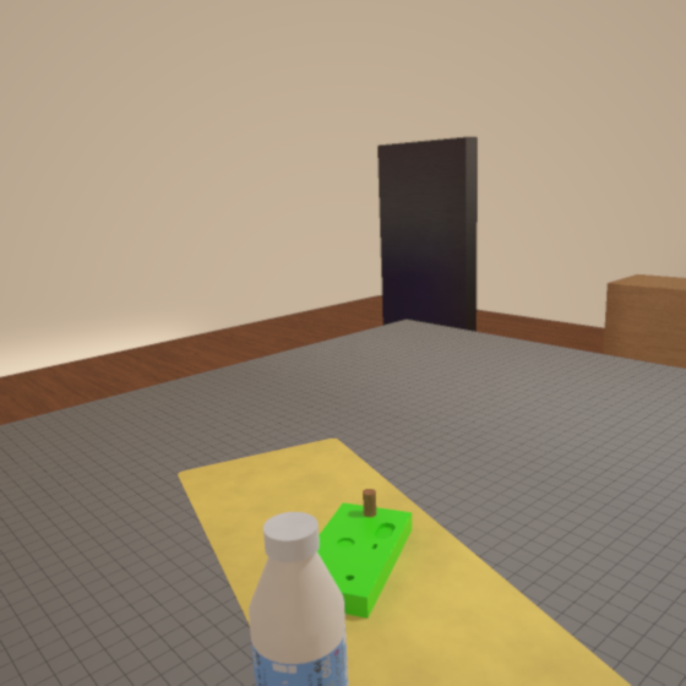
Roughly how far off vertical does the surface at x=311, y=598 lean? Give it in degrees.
23°
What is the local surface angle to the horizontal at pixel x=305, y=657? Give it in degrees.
90°
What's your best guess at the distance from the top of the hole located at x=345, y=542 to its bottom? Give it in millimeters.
3 millimeters
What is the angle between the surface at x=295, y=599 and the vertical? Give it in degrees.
23°
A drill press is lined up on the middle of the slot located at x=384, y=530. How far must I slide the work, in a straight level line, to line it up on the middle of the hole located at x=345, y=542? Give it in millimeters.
42 millimeters
